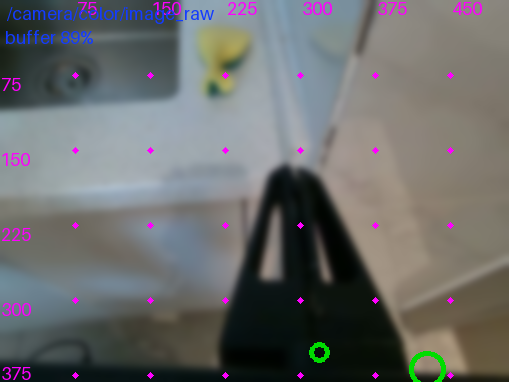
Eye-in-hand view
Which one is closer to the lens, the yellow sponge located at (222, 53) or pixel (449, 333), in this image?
yellow sponge located at (222, 53)
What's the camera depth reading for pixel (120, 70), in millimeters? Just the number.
669
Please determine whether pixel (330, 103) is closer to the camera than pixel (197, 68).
yep
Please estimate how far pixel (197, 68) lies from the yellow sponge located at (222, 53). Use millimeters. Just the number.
31
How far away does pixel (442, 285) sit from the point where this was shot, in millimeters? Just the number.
782
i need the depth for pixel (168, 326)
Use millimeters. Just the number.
1092
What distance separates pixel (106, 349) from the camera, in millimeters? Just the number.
1072
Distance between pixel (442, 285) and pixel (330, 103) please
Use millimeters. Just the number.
733
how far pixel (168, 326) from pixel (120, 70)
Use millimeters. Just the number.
791
